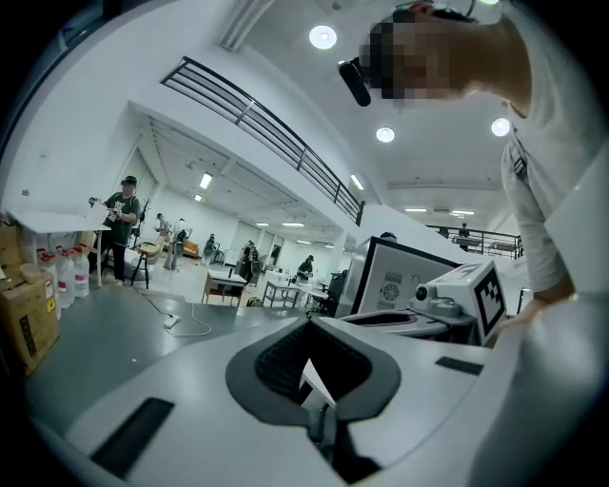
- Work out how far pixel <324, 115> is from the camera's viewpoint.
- Approximately 3.06 meters
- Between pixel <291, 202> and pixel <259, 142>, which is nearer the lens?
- Pixel <259, 142>
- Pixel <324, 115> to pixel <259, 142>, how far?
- Approximately 2.39 meters
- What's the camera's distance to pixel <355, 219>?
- Approximately 4.92 meters
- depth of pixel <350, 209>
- Approximately 4.66 meters
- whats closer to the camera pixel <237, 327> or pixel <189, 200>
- Pixel <237, 327>
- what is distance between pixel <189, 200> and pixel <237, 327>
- Approximately 5.70 meters
